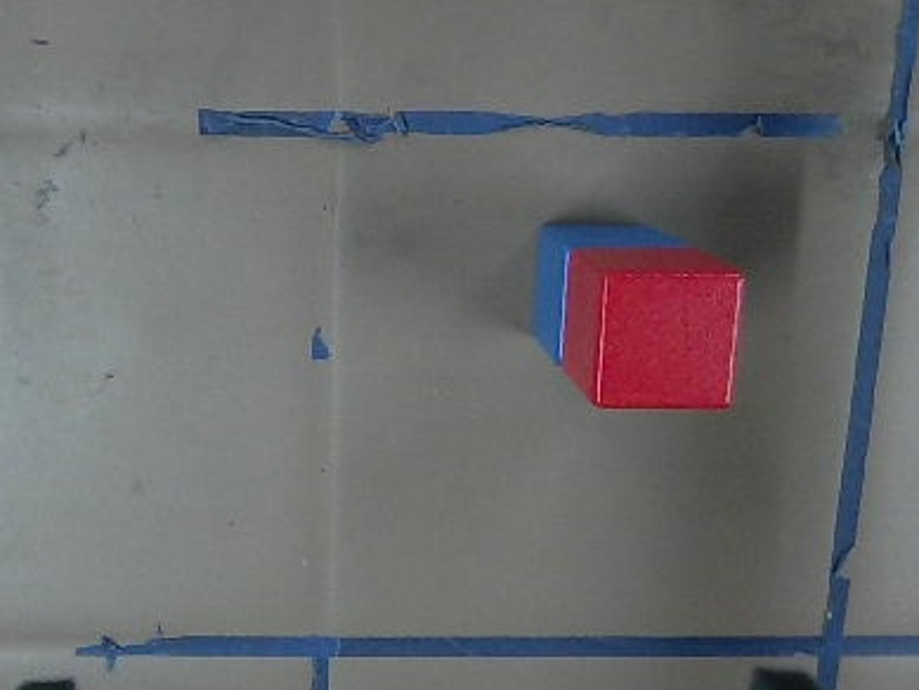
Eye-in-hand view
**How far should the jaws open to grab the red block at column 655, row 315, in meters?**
roughly 0.060 m

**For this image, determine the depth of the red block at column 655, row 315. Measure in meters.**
roughly 0.371 m

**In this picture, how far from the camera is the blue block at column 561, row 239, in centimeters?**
roughly 43.5 cm

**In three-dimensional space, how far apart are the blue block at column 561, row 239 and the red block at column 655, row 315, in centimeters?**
roughly 7.3 cm

